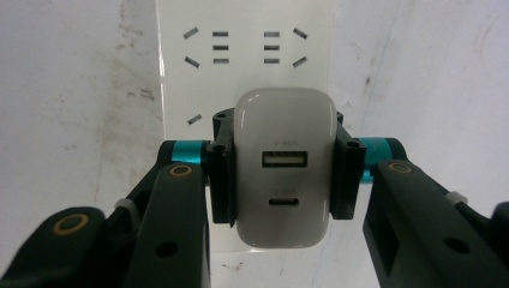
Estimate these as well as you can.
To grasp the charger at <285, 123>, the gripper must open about 3.0 centimeters.
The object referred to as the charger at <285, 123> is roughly 5.2 centimeters long.
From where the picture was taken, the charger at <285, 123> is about 7.8 centimeters away.
